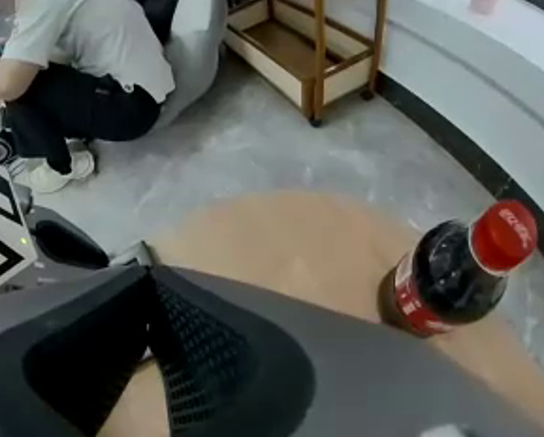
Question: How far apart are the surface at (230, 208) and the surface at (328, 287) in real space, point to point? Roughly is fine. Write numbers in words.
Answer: five inches

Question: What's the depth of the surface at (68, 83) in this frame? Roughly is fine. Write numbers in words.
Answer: twenty-three inches

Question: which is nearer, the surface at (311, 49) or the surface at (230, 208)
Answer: the surface at (230, 208)

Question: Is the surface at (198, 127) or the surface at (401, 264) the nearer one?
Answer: the surface at (401, 264)

